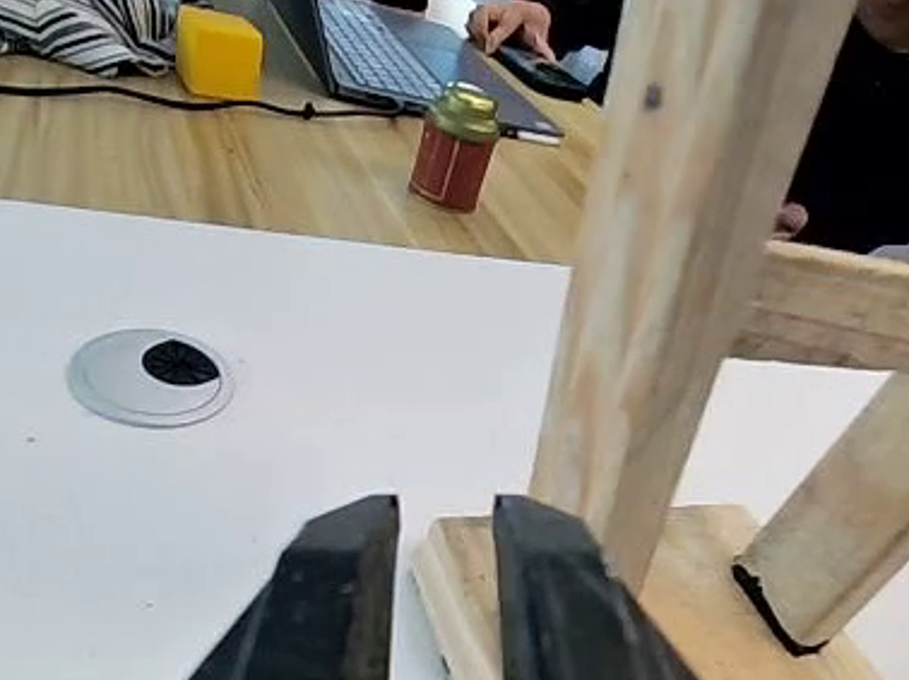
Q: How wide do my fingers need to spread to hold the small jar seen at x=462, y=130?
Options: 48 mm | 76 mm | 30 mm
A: 48 mm
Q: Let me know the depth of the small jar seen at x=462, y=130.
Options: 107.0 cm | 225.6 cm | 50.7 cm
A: 50.7 cm
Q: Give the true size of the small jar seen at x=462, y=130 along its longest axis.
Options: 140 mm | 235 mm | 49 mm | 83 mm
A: 83 mm
